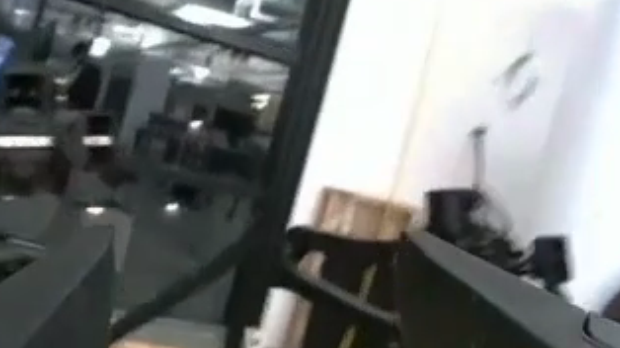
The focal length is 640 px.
which one closer to camera, the spot at <611, 228> or the spot at <28, 283>? Use a full sentence. Of the spot at <28, 283> and the spot at <611, 228>, the one nearer the lens is the spot at <28, 283>.
I need the actual distance from the spot at <172, 171> to the spot at <28, 283>, not the on-screen one. Use a full sentence. A straight line from the spot at <172, 171> to the spot at <28, 283> would be 3.83 m long.
Estimate the real-world distance between the spot at <549, 8> and the spot at <482, 78>. Use a full sentence. The estimated distance from the spot at <482, 78> to the spot at <549, 8> is 0.48 m.
what is distance of the spot at <172, 171> to the camera
Use a full sentence. From where the picture was taken, the spot at <172, 171> is about 3.82 m away.
More than 2.3 m between the camera and the spot at <524, 167>? Answer yes or no. Yes
Using depth, how far is the spot at <611, 228> from the spot at <524, 167>? Use a full sentence. The straight-line distance between the spot at <611, 228> and the spot at <524, 167> is 0.51 m.
